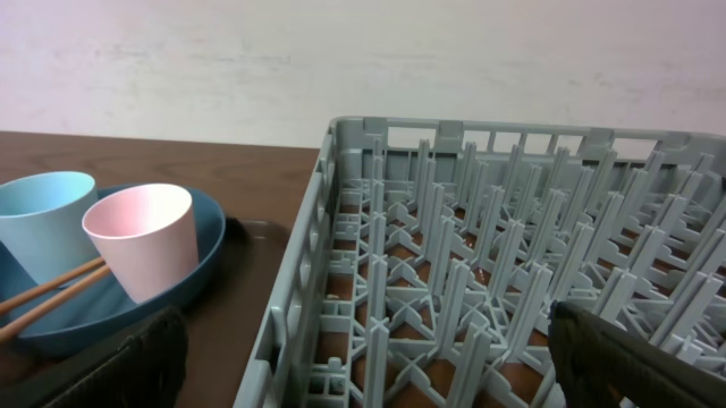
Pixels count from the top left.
the blue plate at (61, 336) ahead of fingertips along the gripper's axis (inches): 4.1
finger-to-pink cup at (140, 221) gap (inches): 11.2
the blue plate at (61, 336) lateral side vs the fingertips: left
